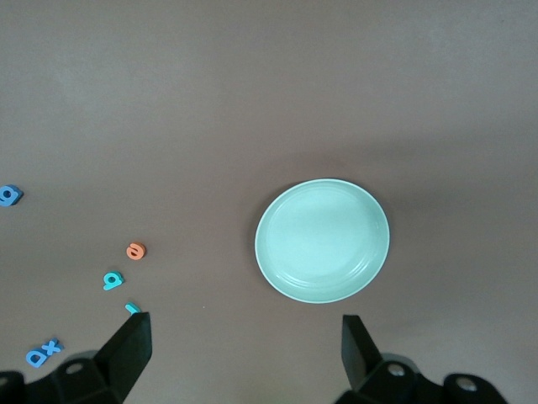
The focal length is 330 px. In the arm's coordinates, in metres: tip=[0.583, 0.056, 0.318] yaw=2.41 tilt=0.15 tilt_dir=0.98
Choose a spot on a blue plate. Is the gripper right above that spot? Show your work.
Blue plate: at (322, 243)
Where the gripper would land: (256, 185)
Error right in the image ≈ 0.100 m
Error up in the image ≈ -0.092 m
Image right, in the arm's axes = (cos(yaw), sin(yaw)) = (cos(2.41), sin(2.41)) = (-0.744, 0.668)
Image up, in the arm's axes = (-sin(yaw), cos(yaw)) = (-0.668, -0.744)
Move = error right · image right + error up · image up = 0.100 · (-0.744, 0.668) + (-0.092) · (-0.668, -0.744) = (-0.013, 0.135) m
New position = tip + move = (0.583, 0.056) + (-0.013, 0.135) = (0.570, 0.191) m
Distance to move = √((-0.013)² + 0.135²) = 0.136 m
Lined up (within 0.02 m)? 0.136 ≥ 0.02, so no
